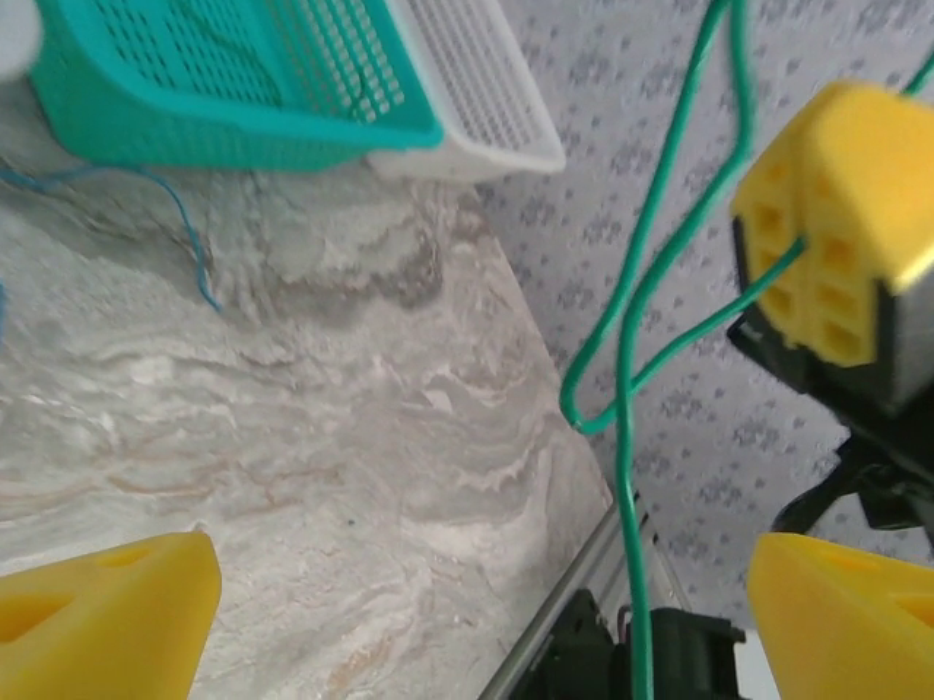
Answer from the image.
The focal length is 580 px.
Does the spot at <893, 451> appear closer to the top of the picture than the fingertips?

Yes.

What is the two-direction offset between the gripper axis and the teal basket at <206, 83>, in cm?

It's 19.5 centimetres to the left and 6.9 centimetres up.

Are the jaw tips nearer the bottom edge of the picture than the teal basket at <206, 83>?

Yes.

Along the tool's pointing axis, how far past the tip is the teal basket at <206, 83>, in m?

Roughly 0.373 metres.

